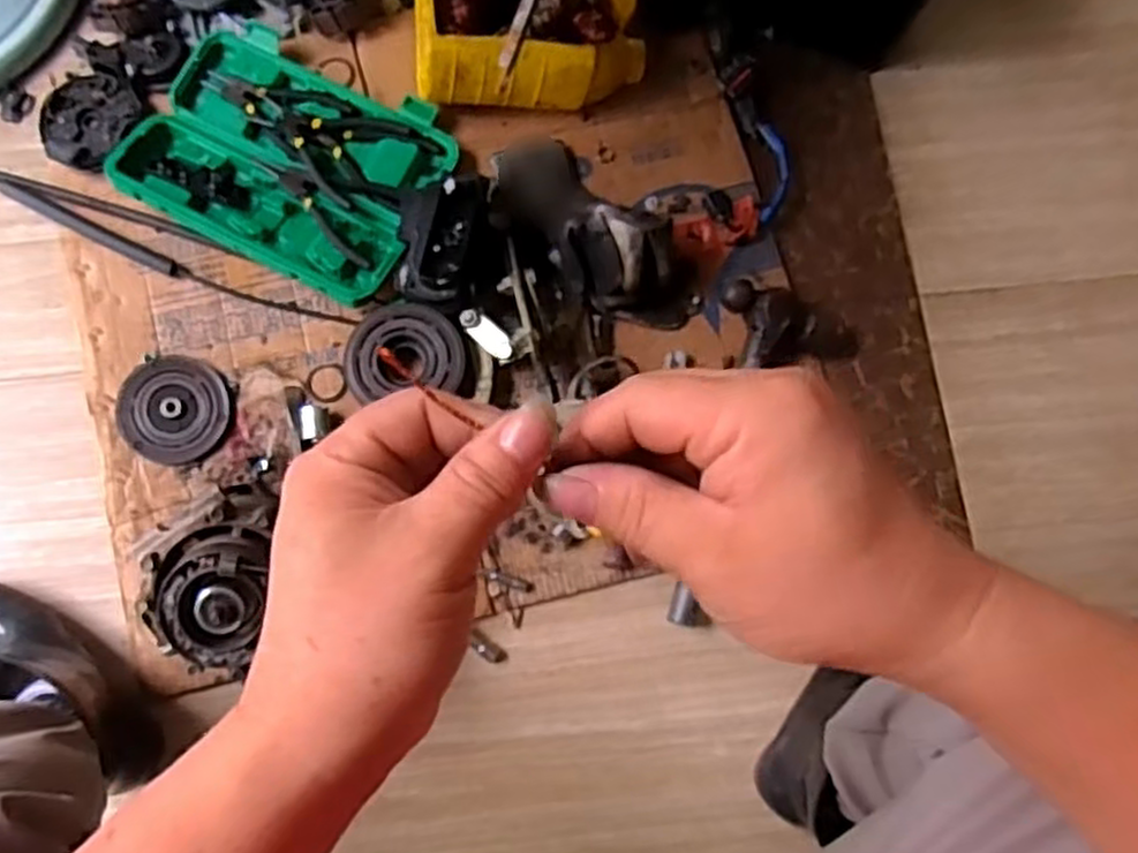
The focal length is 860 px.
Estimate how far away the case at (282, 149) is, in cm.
87.0
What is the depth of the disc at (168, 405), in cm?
83.4
